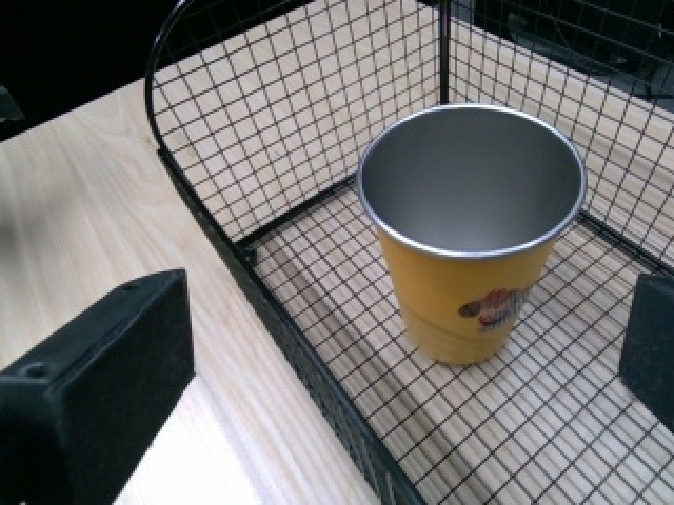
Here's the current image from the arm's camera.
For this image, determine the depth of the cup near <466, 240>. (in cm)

Roughly 24.5 cm.

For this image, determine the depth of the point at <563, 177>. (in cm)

Roughly 17.9 cm.

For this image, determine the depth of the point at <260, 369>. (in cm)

Roughly 27.3 cm.

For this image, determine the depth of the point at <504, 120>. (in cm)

Roughly 19.5 cm.

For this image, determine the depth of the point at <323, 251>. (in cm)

Roughly 31.6 cm.

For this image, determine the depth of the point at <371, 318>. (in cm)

Roughly 27.8 cm.

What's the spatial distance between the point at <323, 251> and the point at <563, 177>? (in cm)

It comes to 17.2 cm.

